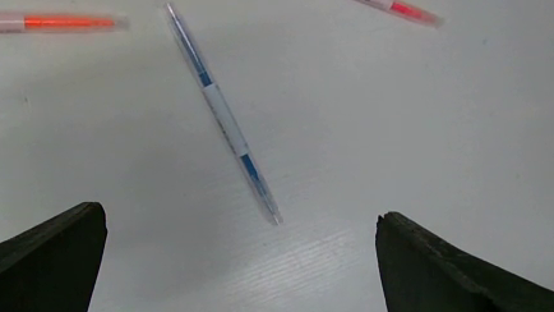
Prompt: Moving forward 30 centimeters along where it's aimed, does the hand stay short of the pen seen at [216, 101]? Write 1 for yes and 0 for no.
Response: 0

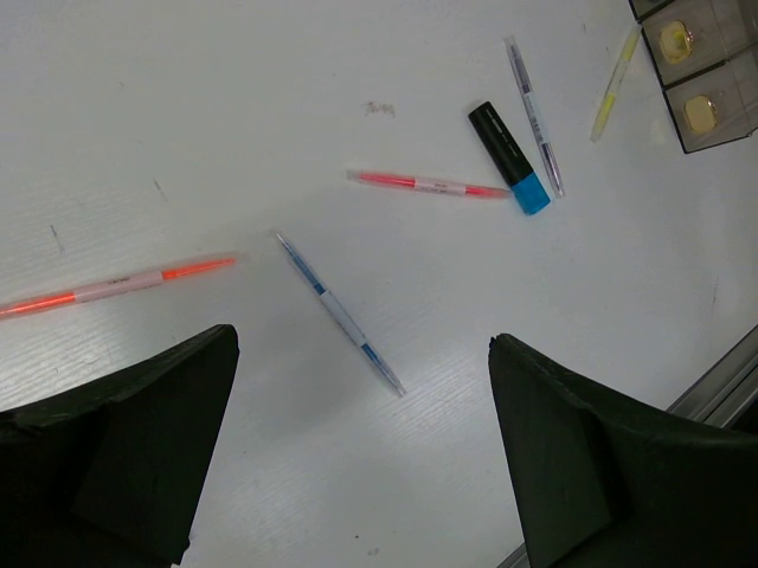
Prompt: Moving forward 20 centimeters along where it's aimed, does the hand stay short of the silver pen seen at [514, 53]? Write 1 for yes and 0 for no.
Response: 1

